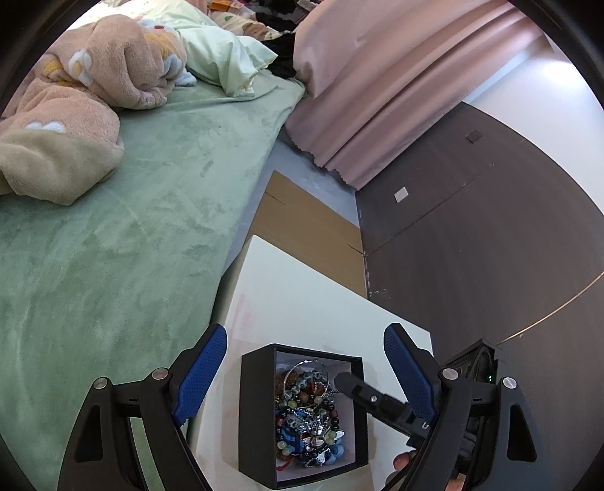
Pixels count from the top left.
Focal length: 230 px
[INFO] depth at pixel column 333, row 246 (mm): 1208
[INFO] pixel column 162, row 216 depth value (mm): 213
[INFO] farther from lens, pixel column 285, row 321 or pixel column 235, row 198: pixel column 235, row 198
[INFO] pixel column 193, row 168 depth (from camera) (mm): 275
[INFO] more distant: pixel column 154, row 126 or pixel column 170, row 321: pixel column 154, row 126
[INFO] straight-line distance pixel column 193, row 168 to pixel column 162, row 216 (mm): 101
